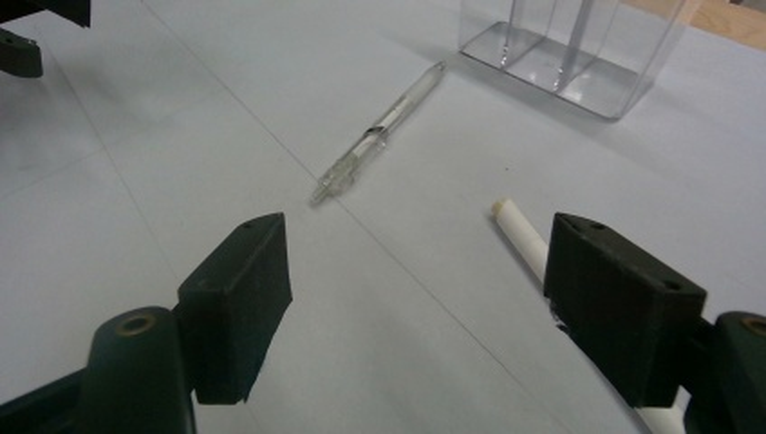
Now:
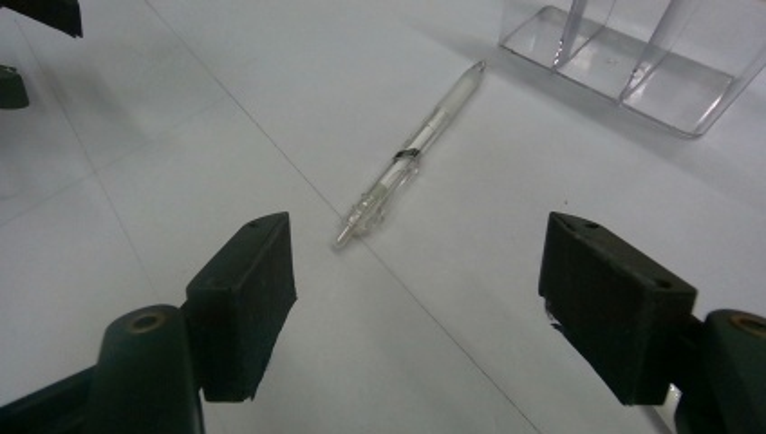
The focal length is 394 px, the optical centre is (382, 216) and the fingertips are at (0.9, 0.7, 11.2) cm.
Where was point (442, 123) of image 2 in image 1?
[407, 108]
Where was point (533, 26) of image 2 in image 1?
[488, 37]
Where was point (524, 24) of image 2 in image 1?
[480, 35]
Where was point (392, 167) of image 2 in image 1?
[363, 140]
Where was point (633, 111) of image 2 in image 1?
[565, 101]
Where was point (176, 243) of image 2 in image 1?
[176, 203]
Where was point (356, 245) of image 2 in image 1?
[330, 201]
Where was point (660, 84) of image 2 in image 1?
[588, 81]
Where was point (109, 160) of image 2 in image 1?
[117, 137]
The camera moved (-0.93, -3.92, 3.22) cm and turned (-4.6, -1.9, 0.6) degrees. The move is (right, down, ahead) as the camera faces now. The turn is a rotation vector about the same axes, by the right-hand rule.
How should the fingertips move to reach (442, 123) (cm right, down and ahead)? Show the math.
Match in image 1: (407, 108)
Lens distortion: small
With the camera's turn undone = (407, 108) rotated by (4.6, 1.9, -0.6) degrees = (420, 72)
Shift in y = 72 - 123 = -51 px
Pixels from centre = 72 - 216 = -144 px
Depth = (focal length * move down - pixels from centre * move ahead) / shift = (394 * (-3.92) - (-144) * 3.22) / (-51) = (-1544.48 - (-463.68)) / (-51) = -1080.8 / (-51) = 21.2 cm
Right of the camera = (x - centre x) * depth / focal length = (442 - 382) * 21.2 / 394 = 3.2 cm
Down from the camera = (y - centre y) * depth / focal length = (123 - 216) * 21.2 / 394 = -5.0 cm
Offset = (right, down, depth) - fingertips = (3.2, -5.0, 21.2) - (0.9, 0.7, 11.2) = (2.3, -5.7, 10.0) cm
Is that point where the fingertips would close? no
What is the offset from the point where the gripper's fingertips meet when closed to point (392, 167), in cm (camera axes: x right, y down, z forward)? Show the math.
Match in image 1: (363, 140)
Lens distortion: small
With the camera's turn undone = (363, 140) rotated by (4.6, 1.9, -0.6) degrees = (375, 107)
Shift in y = 107 - 167 = -60 px
Pixels from centre = 107 - 216 = -109 px
Depth = (focal length * move down - pixels from centre * move ahead) / shift = (394 * (-3.92) - (-109) * 3.22) / (-60) = (-1544.48 - (-350.98)) / (-60) = -1193.5 / (-60) = 19.9 cm
Right of the camera = (x - centre x) * depth / focal length = (392 - 382) * 19.9 / 394 = 0.5 cm
Down from the camera = (y - centre y) * depth / focal length = (167 - 216) * 19.9 / 394 = -2.5 cm
Offset = (right, down, depth) - fingertips = (0.5, -2.5, 19.9) - (0.9, 0.7, 11.2) = (-0.4, -3.2, 8.7) cm
Is that point where the fingertips would close? no
